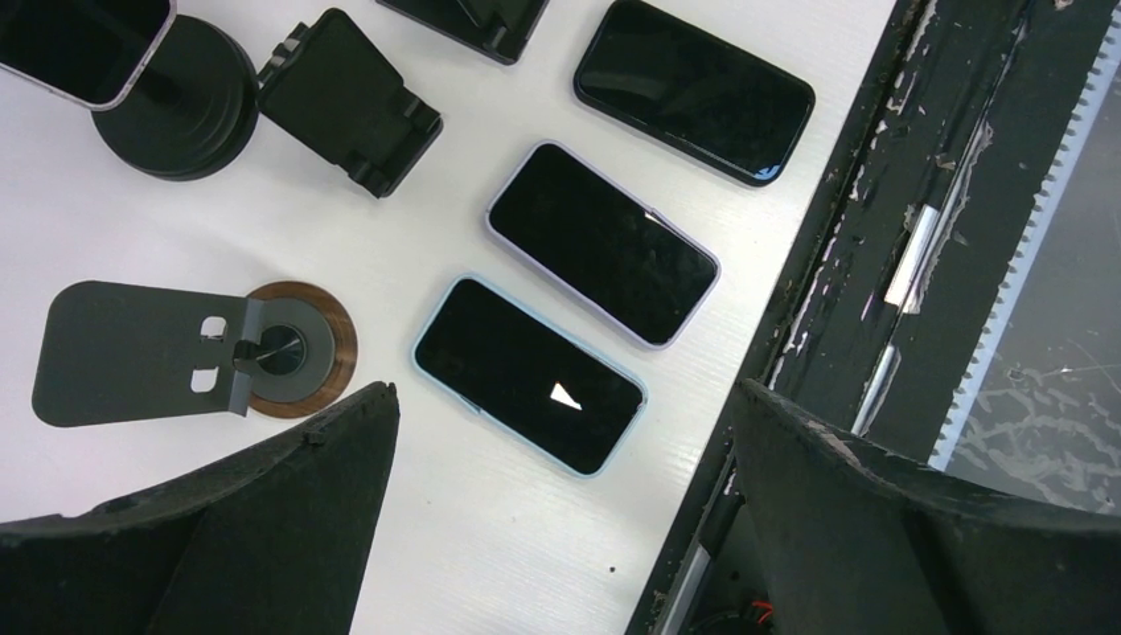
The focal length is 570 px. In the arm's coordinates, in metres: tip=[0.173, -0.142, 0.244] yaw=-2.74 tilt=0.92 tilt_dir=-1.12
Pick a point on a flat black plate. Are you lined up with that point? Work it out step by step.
Flat black plate: pixel (124, 349)
Spot straight below the gripper: (591, 358)
Error right in the picture ~ -0.219 m
Error up in the picture ~ 0.009 m
Picture right, in the arm's axes = (cos(yaw), sin(yaw)) = (cos(-2.74), sin(-2.74)) = (-0.920, -0.391)
Picture up, in the arm's axes = (-sin(yaw), cos(yaw)) = (0.391, -0.920)
Move = error right * picture right + error up * picture up = -0.219 * (-0.920, -0.391) + 0.009 * (0.391, -0.920) = (0.205, 0.077) m
Goal = tip + move = (0.173, -0.142) + (0.205, 0.077) = (0.378, -0.065) m
Length of the move = sqrt(0.205**2 + 0.077**2) = 0.219 m
Lined up (within 0.02 m)? 0.219 >= 0.02, so no
